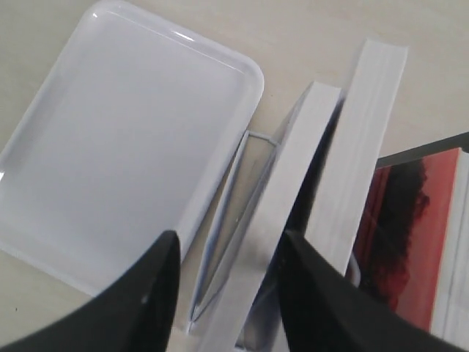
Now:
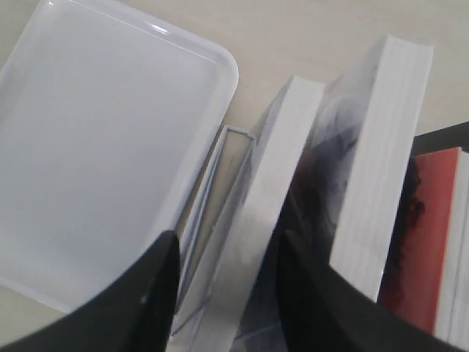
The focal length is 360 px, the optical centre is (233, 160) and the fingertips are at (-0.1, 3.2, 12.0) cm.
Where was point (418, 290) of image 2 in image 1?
[422, 271]
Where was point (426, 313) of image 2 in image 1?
[428, 291]
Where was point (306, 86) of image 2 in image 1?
[324, 91]
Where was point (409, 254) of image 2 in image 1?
[415, 241]
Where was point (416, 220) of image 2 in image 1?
[422, 212]
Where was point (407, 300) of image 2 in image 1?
[412, 281]
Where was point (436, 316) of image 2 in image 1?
[435, 297]
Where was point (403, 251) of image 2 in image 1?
[410, 239]
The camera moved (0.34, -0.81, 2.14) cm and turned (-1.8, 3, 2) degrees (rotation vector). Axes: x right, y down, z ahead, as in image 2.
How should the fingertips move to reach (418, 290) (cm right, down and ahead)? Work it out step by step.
Match in image 1: (422, 271)
Lens distortion: small
Corrected for the turn = (422, 271) rotated by (1.8, -3, -2) degrees = (400, 250)
Disparity in y = 250 - 290 = -40 px
Pixels from centre = 250 - 160 = 90 px
Depth = (focal length * move down - pixels from centre * move ahead) / disparity = (360 * (-0.81) - 90 * 2.14) / (-40) = (-291.6 - 192.6) / (-40) = -484.2 / (-40) = 12.1 cm
Right of the camera = (x - centre x) * depth / focal length = (418 - 233) * 12.1 / 360 = 6.2 cm
Down from the camera = (y - centre y) * depth / focal length = (290 - 160) * 12.1 / 360 = 4.4 cm
From the fingertips = (right, down, depth) - fingertips = (6.2, 4.4, 12.1) - (-0.1, 3.2, 12.0) = (6.3, 1.2, 0.1) cm
Between the fingers? no
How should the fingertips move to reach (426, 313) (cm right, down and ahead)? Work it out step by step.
Match in image 1: (428, 291)
Lens distortion: small
Corrected for the turn = (428, 291) rotated by (1.8, -3, -2) degrees = (406, 269)
Disparity in y = 269 - 313 = -44 px
Pixels from centre = 269 - 160 = 109 px
Depth = (focal length * move down - pixels from centre * move ahead) / disparity = (360 * (-0.81) - 109 * 2.14) / (-44) = (-291.6 - 233.26) / (-44) = -524.86 / (-44) = 11.9 cm
Right of the camera = (x - centre x) * depth / focal length = (426 - 233) * 11.9 / 360 = 6.4 cm
Down from the camera = (y - centre y) * depth / focal length = (313 - 160) * 11.9 / 360 = 5.1 cm
From the fingertips = (right, down, depth) - fingertips = (6.4, 5.1, 11.9) - (-0.1, 3.2, 12.0) = (6.5, 1.9, -0.1) cm
Between the fingers? no
